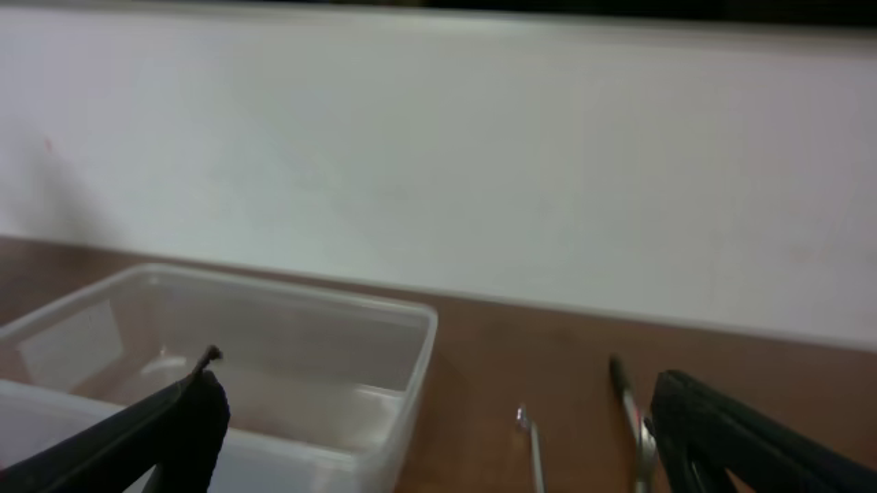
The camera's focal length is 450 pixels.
> how far left-right is the container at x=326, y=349 relative to the hand
In millimetres, please.
That's 107 mm left.
> From the tips of the fingers, how far forward along the approach axis is the container in millimetres?
281 mm.
